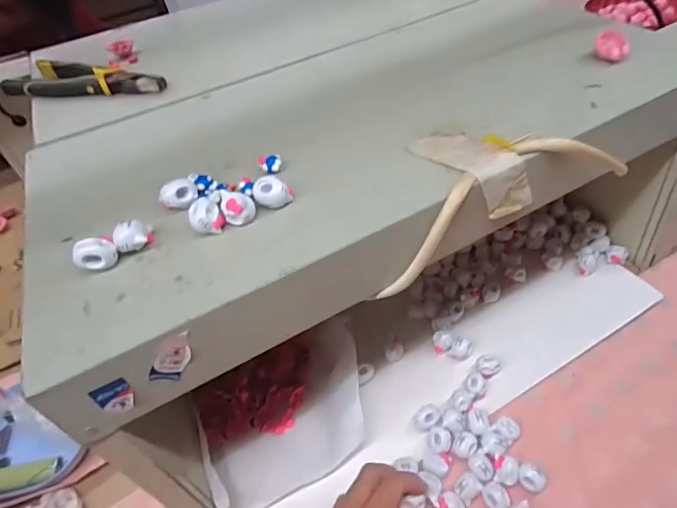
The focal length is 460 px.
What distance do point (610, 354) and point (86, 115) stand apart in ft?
2.05

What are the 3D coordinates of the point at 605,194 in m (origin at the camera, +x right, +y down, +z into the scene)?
(0.335, -0.074, 0.559)

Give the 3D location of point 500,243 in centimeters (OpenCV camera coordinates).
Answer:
(21.9, -1.5, 60.9)

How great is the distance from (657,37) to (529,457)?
17.06 inches

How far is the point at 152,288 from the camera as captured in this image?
30.1cm

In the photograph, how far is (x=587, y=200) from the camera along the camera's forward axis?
1.906ft

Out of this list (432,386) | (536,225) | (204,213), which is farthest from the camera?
(536,225)

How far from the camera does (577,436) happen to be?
1.469 feet

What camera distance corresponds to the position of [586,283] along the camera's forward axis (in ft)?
1.83

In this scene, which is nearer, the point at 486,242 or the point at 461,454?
the point at 461,454

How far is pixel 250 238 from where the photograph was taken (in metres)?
0.33

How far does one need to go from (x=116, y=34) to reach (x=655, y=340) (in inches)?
32.10

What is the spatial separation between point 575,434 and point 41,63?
0.73 metres

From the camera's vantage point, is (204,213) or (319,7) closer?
(204,213)

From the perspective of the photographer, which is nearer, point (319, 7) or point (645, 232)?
point (645, 232)

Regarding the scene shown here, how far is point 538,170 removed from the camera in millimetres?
346

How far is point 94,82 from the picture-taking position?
1.732 ft

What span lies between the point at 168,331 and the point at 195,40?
0.51 m

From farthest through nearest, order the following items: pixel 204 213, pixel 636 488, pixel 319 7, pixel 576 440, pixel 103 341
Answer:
pixel 319 7 → pixel 576 440 → pixel 636 488 → pixel 204 213 → pixel 103 341

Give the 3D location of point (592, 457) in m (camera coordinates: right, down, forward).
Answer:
(0.242, 0.193, 0.431)

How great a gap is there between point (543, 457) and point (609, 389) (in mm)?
108

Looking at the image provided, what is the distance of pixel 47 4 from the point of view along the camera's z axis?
888 mm

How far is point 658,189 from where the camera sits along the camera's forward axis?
1.603ft
